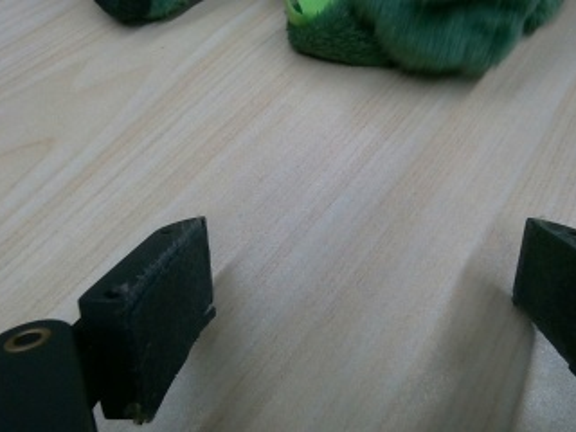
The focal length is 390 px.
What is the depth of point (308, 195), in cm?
11.9
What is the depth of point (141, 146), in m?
0.127
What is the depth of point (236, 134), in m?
0.130
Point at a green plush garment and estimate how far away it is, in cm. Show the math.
Pixel: (429, 36)
Edge pixels: (288, 37), (521, 37)
Apparent size = 521 - 288 = 233 px
True size ~ 7.8 cm
Distance from the camera = focal length * true size / apparent size = 390 * 7.8 / 233 = 13.1 cm
